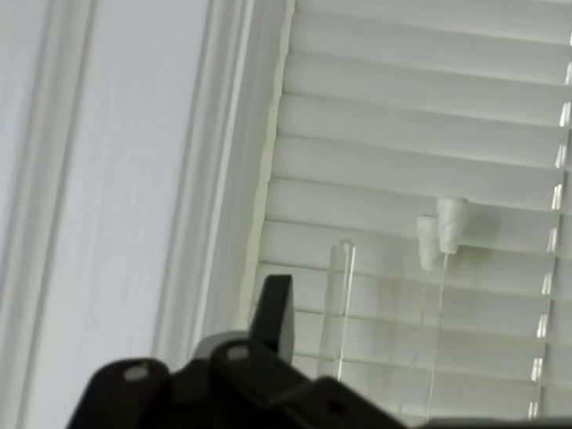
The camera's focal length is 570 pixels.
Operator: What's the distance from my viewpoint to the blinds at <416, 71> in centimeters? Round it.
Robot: 25
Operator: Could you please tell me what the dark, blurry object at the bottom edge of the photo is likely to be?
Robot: Part of the gripper
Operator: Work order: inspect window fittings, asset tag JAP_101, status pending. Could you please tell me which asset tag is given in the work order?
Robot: The asset tag in the work order is JAP_101.
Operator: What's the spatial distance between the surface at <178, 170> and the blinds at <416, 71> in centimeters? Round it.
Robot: 11
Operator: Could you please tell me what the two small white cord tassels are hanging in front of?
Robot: The window blinds
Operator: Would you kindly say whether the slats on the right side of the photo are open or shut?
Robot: The slats appear to be shut.
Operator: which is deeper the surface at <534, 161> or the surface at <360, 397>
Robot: surface at <534, 161>
